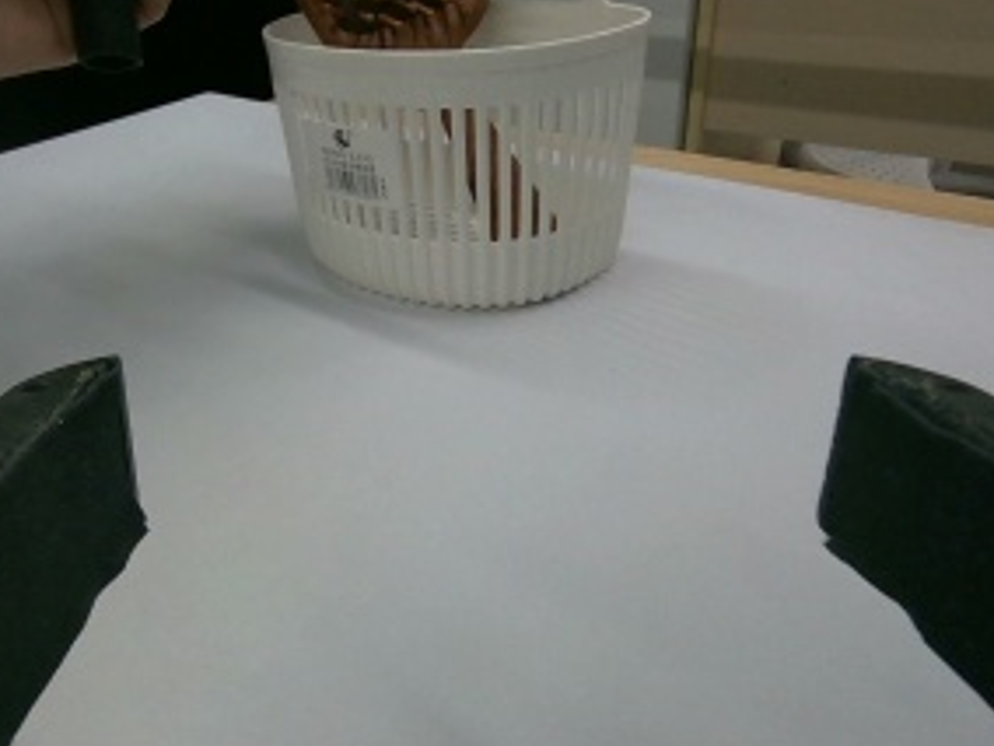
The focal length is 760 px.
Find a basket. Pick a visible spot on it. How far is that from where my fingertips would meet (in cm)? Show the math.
Where the fingertips would meet: at (468, 383), depth: about 11.2 cm
Basket: at (456, 148), depth: about 26.7 cm
Ahead = object depth - fingertip depth = 26.7 - 11.2 = 15.5 cm
Right of the fingertips: about 0.8 cm
Down from the fingertips: about -7.3 cm
Distance = sqrt(ahead^2 + right^2 + down^2) = sqrt(15.5^2 + 0.8^2 + (-7.3)^2) = 17.2 cm
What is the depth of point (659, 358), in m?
0.268
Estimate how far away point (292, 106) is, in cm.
29.8
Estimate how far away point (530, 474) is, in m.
0.221
